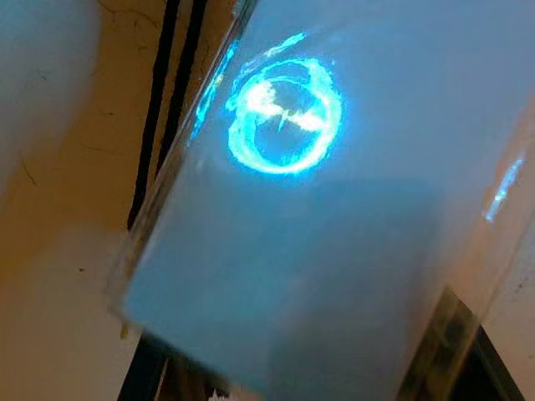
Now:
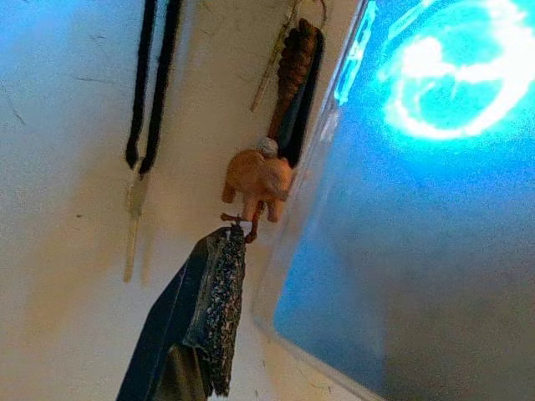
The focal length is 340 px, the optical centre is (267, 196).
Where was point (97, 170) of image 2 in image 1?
[98, 231]
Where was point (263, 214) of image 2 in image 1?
moved
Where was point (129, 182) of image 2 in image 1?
[128, 245]
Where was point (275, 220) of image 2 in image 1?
moved
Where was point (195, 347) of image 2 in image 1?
out of view
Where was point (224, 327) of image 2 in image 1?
on the gripper
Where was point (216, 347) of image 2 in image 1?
on the gripper
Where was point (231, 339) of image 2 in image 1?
on the gripper
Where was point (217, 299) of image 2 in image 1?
on the gripper
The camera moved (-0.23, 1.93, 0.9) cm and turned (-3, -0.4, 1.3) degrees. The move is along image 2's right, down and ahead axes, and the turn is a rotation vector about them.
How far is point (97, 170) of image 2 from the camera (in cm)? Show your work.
In image 1: (98, 231)
Lens distortion: small
Corrected for the turn = (98, 231) rotated by (3, 0.4, -1.3) degrees = (102, 217)
Shift in y = 217 - 170 = 47 px
Pixels from centre = 217 - 196 = 21 px
Depth = (focal length · move down - pixels from centre · move ahead) / shift = (340 · 1.93 - 21 · 0.9) / 47 = (656.2 - 18.9) / 47 = 637.3 / 47 = 13.6 cm
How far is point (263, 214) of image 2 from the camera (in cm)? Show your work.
In image 1: it moved, so can't triangulate
Estimated depth ≈ 11.6 cm
